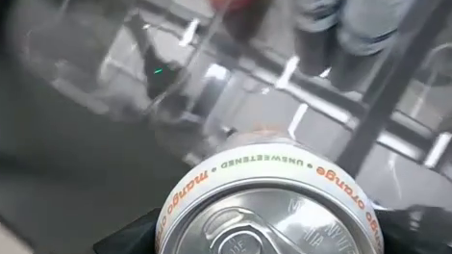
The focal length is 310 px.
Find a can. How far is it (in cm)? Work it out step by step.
Position in the image: (271, 241)
Edge pixels: (156, 235), (381, 234)
Apparent size = √((381 - 156)² + (235 - 234)²) = 225 px
True size ≈ 6.3 cm
Distance = focal length × true size / apparent size = 310 × 6.3 / 225 = 8.7 cm
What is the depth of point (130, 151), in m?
0.41
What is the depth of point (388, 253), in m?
0.09
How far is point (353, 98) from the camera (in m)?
0.35
